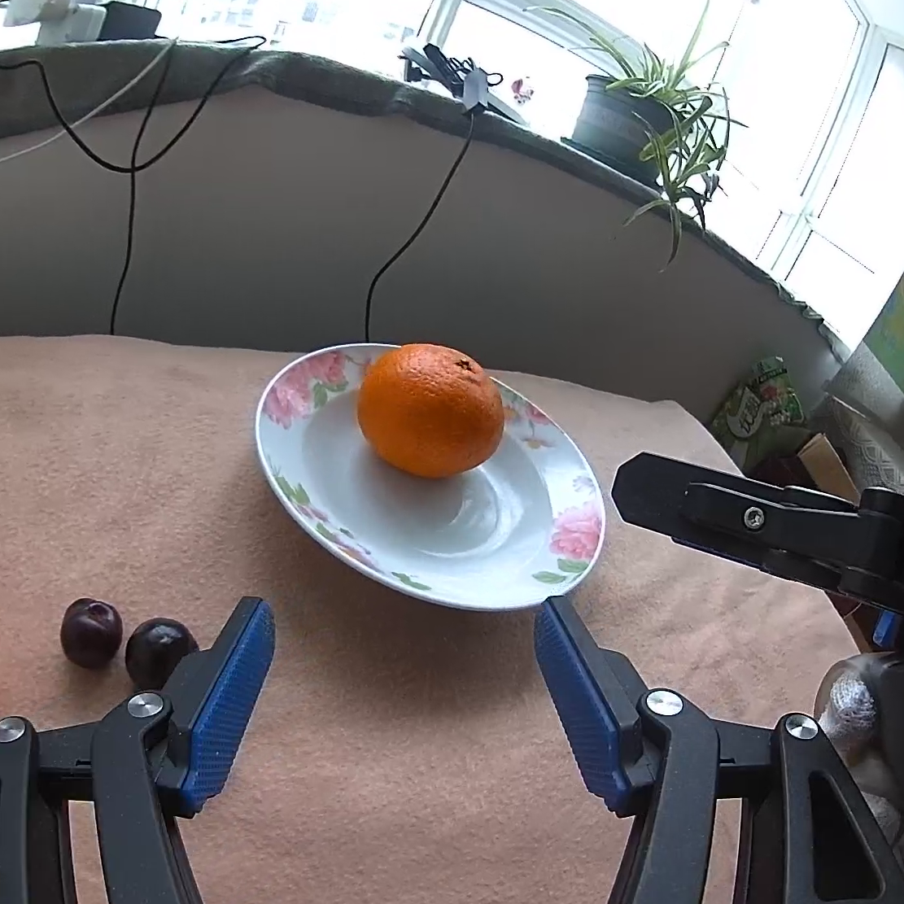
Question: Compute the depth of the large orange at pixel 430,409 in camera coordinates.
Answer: 9.0 inches

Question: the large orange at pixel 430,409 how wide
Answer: 2.9 inches

